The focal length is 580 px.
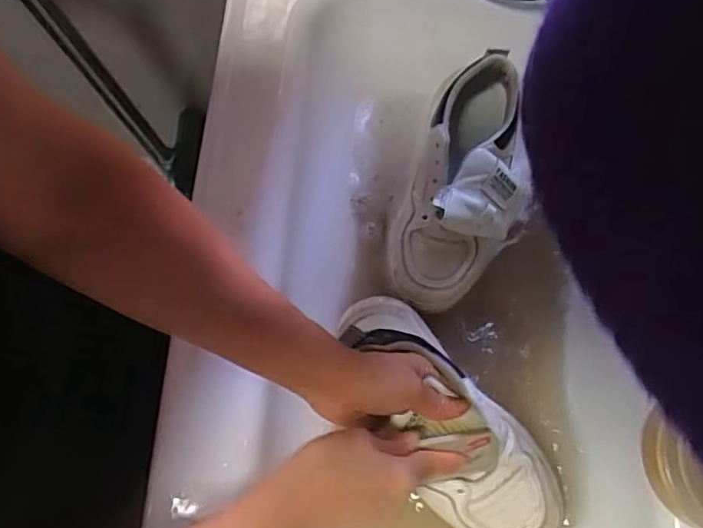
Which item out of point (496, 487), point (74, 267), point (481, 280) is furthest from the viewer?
point (481, 280)

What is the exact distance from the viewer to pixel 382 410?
1.320ft

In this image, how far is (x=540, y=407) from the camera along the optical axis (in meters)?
0.54

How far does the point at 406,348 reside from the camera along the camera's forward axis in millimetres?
443

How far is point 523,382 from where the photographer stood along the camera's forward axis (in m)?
0.55

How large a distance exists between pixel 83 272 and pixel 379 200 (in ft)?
1.12

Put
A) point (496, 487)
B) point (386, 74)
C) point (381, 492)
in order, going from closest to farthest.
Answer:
point (381, 492)
point (496, 487)
point (386, 74)

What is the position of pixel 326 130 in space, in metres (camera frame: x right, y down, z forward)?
(-0.025, -0.141, 0.614)

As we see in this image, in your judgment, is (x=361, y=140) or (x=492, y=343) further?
(x=361, y=140)

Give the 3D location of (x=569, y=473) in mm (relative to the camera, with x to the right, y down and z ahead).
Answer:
(205, 196, 521)

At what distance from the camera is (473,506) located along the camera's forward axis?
458mm

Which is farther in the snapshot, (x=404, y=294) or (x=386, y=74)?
(x=386, y=74)

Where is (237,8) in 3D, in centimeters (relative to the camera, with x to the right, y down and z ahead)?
(-12.5, -28.5, 66.4)

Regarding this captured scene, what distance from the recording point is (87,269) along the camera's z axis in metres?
0.32

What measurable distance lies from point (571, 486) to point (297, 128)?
447 mm

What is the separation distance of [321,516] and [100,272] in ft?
0.61

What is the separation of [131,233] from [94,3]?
93.3cm

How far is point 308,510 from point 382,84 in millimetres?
503

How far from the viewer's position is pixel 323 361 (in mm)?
386

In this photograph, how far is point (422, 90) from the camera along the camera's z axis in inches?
26.65

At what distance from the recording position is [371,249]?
1.985ft

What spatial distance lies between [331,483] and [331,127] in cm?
38.1

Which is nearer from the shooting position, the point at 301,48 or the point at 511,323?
the point at 511,323
